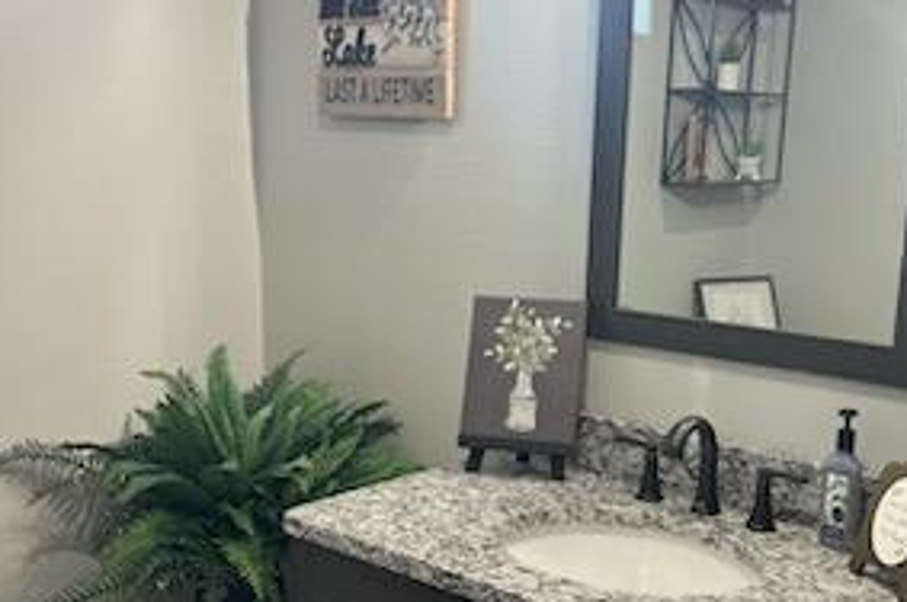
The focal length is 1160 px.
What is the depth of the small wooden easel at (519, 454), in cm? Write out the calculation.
Edges: (460, 447), (568, 457)
Real span ≈ 19.2 cm
Apparent span = √((568 - 460)² + (457 - 447)²) = 108 px
Distance = focal length × real span / apparent span = 1160 × 19.2 / 108 = 206.2 cm
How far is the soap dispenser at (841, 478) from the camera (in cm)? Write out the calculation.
Edges: (845, 408), (840, 548)
Real span ≈ 20.8 cm
Apparent span = √((845 - 840)² + (548 - 408)²) = 140 px
Distance = focal length × real span / apparent span = 1160 × 20.8 / 140 = 172.3 cm
